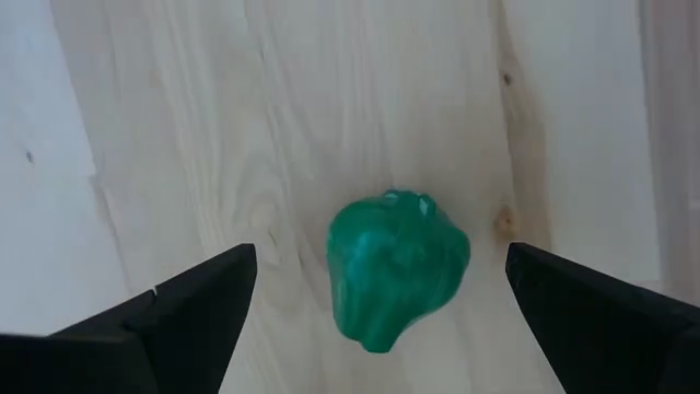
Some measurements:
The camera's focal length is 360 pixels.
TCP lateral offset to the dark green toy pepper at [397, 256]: 0.3 cm right
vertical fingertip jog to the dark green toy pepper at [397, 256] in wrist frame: 0.3 cm up
